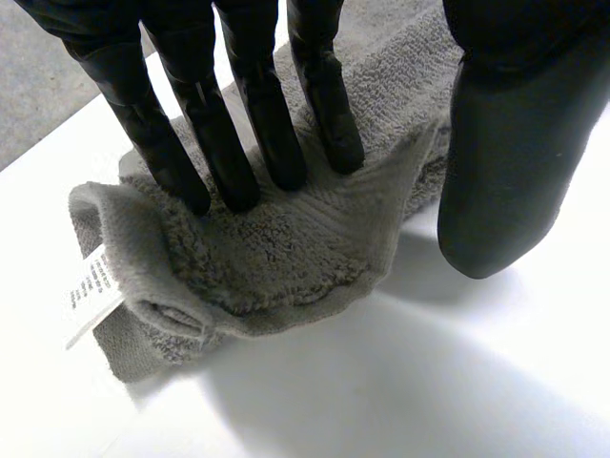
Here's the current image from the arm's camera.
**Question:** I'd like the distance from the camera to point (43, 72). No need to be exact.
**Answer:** Roughly 20 inches

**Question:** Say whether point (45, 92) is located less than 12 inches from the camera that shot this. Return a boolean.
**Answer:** False

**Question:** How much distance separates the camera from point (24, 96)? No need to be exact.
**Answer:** Roughly 20 inches

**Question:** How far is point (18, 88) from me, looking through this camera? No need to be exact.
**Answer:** Roughly 20 inches

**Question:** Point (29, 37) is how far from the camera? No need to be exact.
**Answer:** Roughly 19 inches

